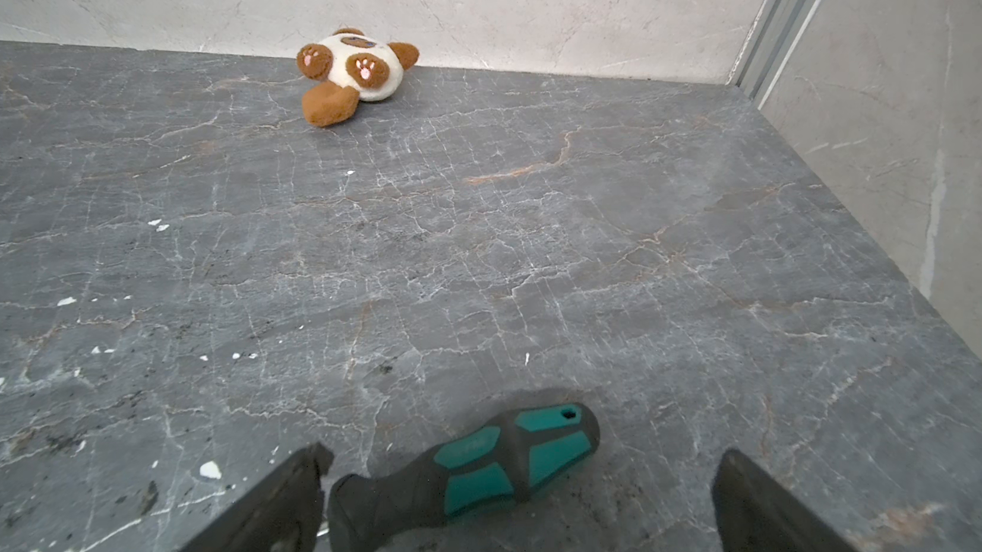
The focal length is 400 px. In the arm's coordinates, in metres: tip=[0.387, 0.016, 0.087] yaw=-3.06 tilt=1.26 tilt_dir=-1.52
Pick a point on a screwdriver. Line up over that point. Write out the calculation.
Screwdriver: pixel (483, 471)
Going straight down, the gripper lands at: (513, 541)
Gap right in the image ≈ -0.013 m
Gap up in the image ≈ 0.014 m
Image right, in the arm's axes = (cos(yaw), sin(yaw)) = (cos(-3.06), sin(-3.06)) = (-0.997, -0.082)
Image up, in the arm's axes = (-sin(yaw), cos(yaw)) = (0.082, -0.997)
Move = gap right × image right + gap up × image up = -0.013 × (-0.997, -0.082) + 0.014 × (0.082, -0.997) = (0.014, -0.013) m
Goal = tip + move = (0.387, 0.016) + (0.014, -0.013) = (0.401, 0.003) m
Length of the move = √(0.014² + (-0.013)²) = 0.019 m
Lined up before the move (within 0.02 m)? 0.019 < 0.02, so yes
